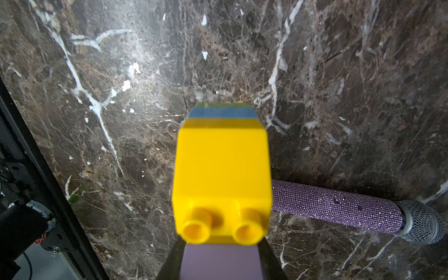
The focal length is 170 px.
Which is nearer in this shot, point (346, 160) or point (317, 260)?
point (346, 160)

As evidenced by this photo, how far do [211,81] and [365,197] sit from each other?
241 mm

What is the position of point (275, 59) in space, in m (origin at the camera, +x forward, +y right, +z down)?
(0.179, 0.054, -0.079)

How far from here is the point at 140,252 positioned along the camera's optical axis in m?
0.333

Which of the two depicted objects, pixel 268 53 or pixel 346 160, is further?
pixel 346 160

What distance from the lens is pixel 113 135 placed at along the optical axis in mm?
224

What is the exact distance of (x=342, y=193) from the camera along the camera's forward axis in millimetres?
224

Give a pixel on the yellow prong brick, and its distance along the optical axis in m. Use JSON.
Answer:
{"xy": [222, 174], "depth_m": 0.053}

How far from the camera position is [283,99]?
19.6 centimetres

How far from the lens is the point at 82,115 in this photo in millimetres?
213

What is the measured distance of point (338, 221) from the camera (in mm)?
218

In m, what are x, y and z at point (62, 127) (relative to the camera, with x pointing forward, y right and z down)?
(0.222, -0.223, -0.016)

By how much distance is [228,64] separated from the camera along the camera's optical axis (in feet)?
0.599

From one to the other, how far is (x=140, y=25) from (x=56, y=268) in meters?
0.521

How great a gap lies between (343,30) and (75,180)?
1.312ft

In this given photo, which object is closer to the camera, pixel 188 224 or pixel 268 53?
pixel 188 224

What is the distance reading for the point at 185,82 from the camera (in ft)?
0.630

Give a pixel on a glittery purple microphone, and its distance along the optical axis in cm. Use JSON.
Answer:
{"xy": [343, 208], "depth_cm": 21.0}

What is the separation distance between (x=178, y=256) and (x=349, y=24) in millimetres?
223
